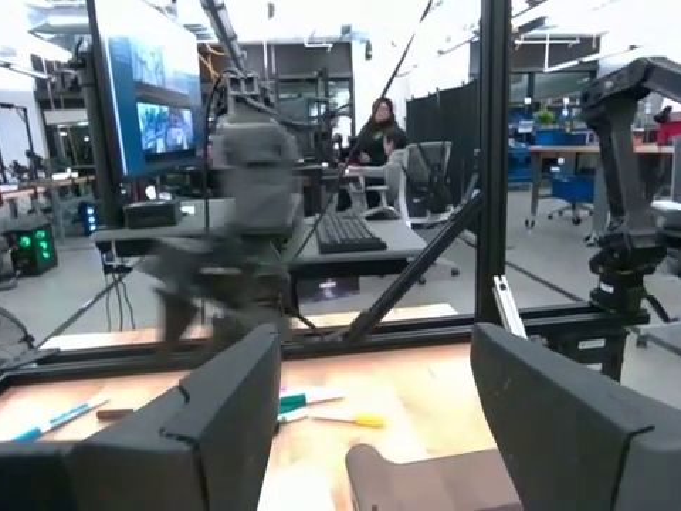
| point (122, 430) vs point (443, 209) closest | point (122, 430) |
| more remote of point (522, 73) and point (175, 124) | point (522, 73) |
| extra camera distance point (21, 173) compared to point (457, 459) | 15.0 ft |
